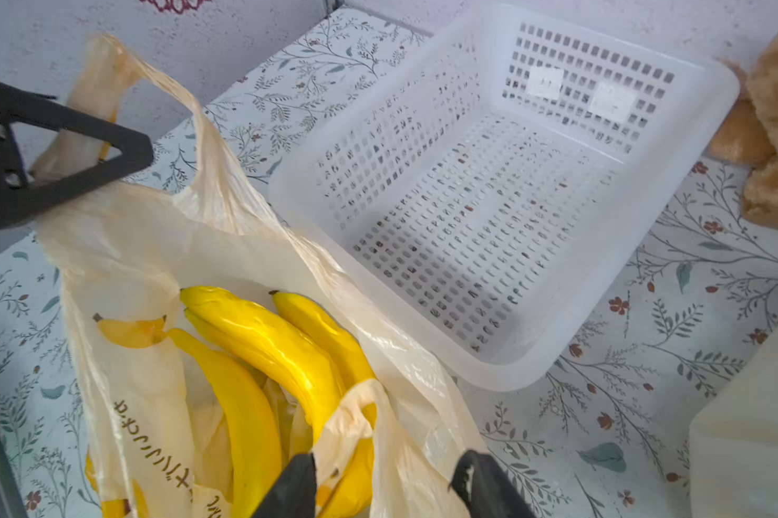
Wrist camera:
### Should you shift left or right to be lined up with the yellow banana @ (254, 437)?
left

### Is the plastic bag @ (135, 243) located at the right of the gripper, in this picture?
no

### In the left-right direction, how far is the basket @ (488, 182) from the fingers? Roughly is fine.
right by 109 mm

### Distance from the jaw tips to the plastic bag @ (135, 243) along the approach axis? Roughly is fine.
138 mm

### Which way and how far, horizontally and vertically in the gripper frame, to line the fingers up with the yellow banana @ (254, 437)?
left by 105 mm, then down by 132 mm

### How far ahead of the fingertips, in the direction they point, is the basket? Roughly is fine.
350 mm

